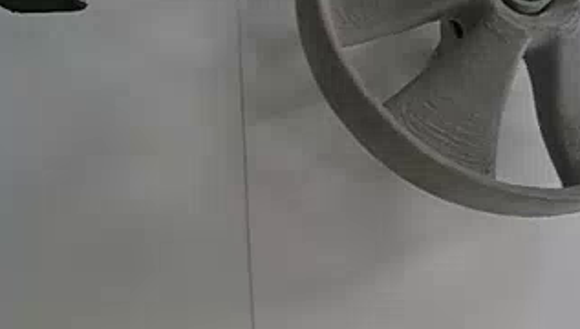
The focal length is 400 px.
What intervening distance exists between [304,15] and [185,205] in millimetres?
185

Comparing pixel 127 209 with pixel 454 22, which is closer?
pixel 454 22

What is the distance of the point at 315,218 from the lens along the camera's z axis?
331 millimetres

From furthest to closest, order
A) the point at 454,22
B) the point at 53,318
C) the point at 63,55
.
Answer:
the point at 63,55, the point at 53,318, the point at 454,22

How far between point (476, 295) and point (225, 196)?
8.64 inches

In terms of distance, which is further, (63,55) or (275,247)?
(63,55)

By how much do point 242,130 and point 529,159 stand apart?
24.8 centimetres

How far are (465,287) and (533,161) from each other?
0.123 metres

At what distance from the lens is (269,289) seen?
31.9 centimetres

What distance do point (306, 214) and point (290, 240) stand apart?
25mm

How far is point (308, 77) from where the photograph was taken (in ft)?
1.175

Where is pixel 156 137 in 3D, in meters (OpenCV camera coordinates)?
(-0.118, -0.023, 0.349)

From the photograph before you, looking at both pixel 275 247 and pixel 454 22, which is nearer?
pixel 454 22

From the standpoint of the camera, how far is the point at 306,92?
0.355 metres

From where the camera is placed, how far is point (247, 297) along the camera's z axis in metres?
0.318

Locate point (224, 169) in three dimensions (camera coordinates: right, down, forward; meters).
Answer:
(-0.057, 0.004, 0.341)

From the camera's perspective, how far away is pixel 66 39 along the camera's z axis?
37.3cm

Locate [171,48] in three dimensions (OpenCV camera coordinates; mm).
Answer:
(-111, -108, 368)

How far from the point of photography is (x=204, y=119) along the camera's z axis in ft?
1.153

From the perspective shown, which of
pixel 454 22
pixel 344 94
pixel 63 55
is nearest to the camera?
pixel 344 94

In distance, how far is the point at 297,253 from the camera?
0.325m

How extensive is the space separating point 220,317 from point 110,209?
0.430 ft

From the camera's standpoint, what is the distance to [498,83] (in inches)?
9.71
